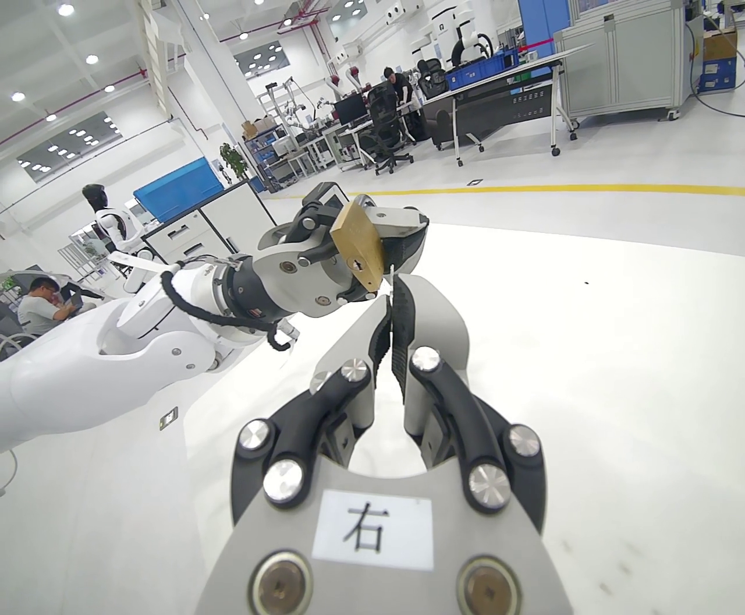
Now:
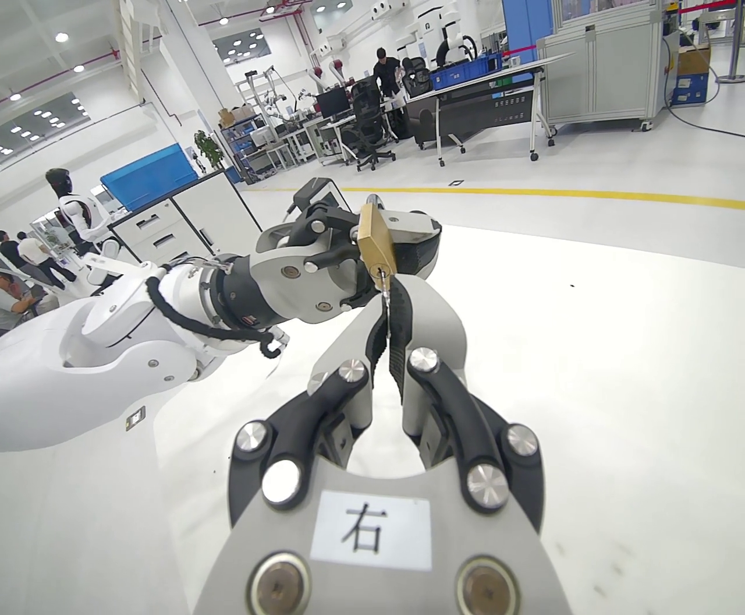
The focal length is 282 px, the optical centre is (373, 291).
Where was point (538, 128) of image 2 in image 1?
[558, 123]
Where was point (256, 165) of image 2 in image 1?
[278, 174]
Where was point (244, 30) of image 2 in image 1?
[264, 43]
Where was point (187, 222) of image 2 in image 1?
[214, 232]
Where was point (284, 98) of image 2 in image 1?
[303, 107]
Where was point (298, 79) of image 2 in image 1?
[317, 88]
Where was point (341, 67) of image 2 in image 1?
[357, 73]
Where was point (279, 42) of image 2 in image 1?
[297, 53]
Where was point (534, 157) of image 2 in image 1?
[556, 152]
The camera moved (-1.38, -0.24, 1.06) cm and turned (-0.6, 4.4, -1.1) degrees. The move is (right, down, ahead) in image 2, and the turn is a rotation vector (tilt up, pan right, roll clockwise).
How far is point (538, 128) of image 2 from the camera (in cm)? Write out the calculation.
Match in image 1: (558, 123)
Lens distortion: small
Without the rotation = (558, 123) rotated by (0.6, -4.4, 1.1) degrees = (532, 130)
Shift in x = 532 - 538 = -6 px, too small to triangulate
Depth by eye ≈ 308.8 cm
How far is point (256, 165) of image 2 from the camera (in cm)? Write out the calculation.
Match in image 1: (278, 174)
Lens distortion: small
Without the rotation = (278, 174) rotated by (0.6, -4.4, 1.1) degrees = (255, 165)
Shift in x = 255 - 256 = -1 px, too small to triangulate
Depth by eye ≈ 582.8 cm
